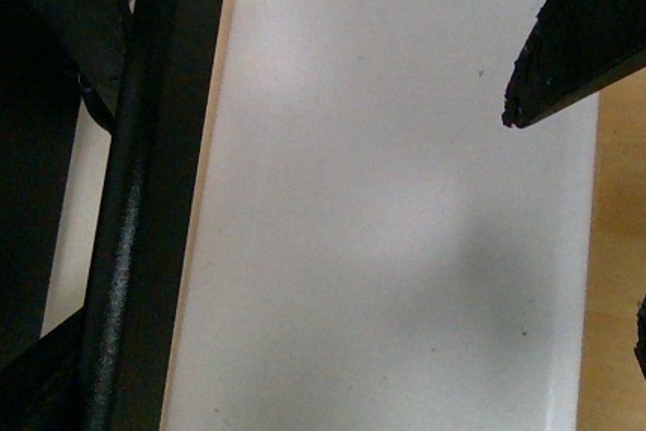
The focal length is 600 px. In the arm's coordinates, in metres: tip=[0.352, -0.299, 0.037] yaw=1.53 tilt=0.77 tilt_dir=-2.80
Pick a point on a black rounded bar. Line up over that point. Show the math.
Black rounded bar: pixel (146, 160)
Spot straight below the gripper: (469, 270)
Gap right in the image: about -0.025 m
Gap up in the image: about 0.015 m
Image right, in the arm's axes = (cos(yaw), sin(yaw)) = (cos(1.53), sin(1.53)) = (0.041, 0.999)
Image up, in the arm's axes = (-sin(yaw), cos(yaw)) = (-0.999, 0.041)
Move = gap right * image right + gap up * image up = -0.025 * (0.041, 0.999) + 0.015 * (-0.999, 0.041) = (-0.016, -0.024) m
Target = tip + move = (0.352, -0.299) + (-0.016, -0.024) = (0.336, -0.323) m
Length of the move = sqrt((-0.016)^2 + (-0.024)^2) = 0.029 m
Already lined up (within 0.02 m)? 0.029 >= 0.02, so no
